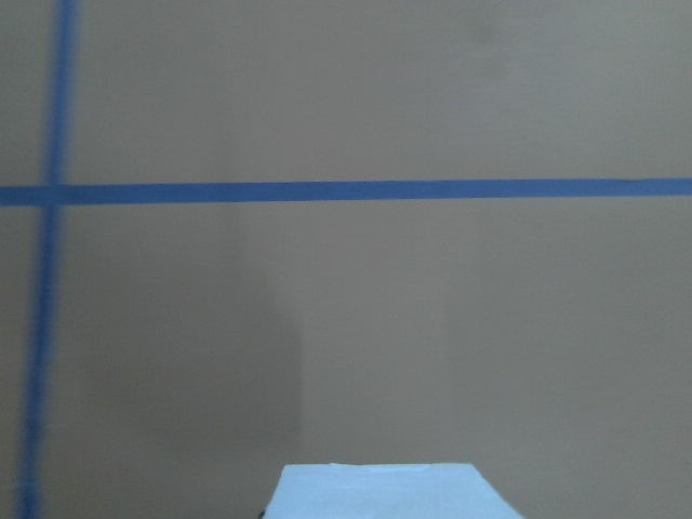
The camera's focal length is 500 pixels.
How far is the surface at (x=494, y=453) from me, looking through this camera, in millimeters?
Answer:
About 255 mm.
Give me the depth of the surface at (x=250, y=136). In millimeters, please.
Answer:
The camera is 261 mm from the surface at (x=250, y=136).
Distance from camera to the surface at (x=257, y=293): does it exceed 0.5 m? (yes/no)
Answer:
No
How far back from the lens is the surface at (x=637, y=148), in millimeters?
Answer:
It's roughly 280 mm from the lens.
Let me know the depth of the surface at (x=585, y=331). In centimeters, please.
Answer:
The depth is 26.6 cm.
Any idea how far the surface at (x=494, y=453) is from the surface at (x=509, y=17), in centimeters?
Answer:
Just about 23.7 cm.
